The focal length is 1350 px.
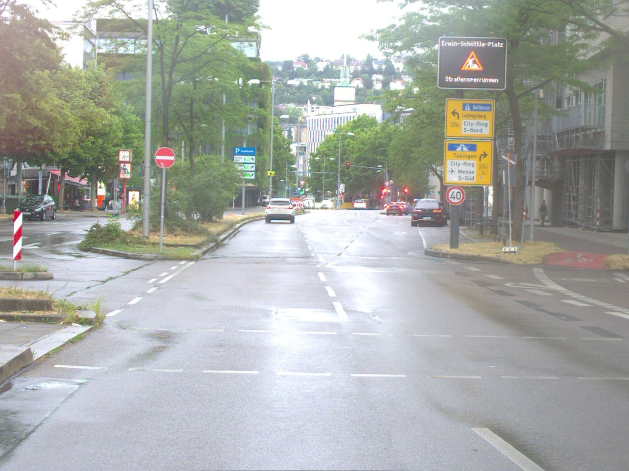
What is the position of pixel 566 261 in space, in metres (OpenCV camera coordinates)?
(7.07, 0.71, 37.86)

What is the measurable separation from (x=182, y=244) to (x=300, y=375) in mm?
29856

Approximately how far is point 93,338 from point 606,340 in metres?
6.30

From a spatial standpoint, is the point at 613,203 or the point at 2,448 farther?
the point at 613,203

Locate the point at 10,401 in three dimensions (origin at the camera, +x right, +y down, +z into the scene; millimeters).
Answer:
(-2400, 1307, 10614)

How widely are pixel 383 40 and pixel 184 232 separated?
32.3ft

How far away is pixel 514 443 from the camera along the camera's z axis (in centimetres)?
914

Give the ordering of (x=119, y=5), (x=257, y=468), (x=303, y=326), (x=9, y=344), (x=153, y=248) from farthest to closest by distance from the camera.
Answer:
1. (x=119, y=5)
2. (x=153, y=248)
3. (x=303, y=326)
4. (x=9, y=344)
5. (x=257, y=468)

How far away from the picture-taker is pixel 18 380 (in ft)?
37.8

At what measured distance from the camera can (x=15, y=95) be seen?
7066 centimetres

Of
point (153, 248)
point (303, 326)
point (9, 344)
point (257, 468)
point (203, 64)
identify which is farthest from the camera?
point (203, 64)

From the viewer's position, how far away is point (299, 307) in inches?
820

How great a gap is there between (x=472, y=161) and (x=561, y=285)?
13.3m

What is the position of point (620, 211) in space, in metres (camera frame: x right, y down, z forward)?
(16.73, -1.28, 73.75)

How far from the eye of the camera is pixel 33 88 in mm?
71253

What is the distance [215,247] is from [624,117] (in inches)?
1221

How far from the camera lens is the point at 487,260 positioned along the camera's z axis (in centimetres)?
3836

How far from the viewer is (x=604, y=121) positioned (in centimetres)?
7257

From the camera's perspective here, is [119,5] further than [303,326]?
Yes

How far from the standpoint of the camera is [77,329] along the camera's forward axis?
52.8 ft

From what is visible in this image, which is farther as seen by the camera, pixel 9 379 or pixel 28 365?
pixel 28 365

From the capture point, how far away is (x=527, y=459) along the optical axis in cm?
851

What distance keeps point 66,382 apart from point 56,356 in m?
1.84
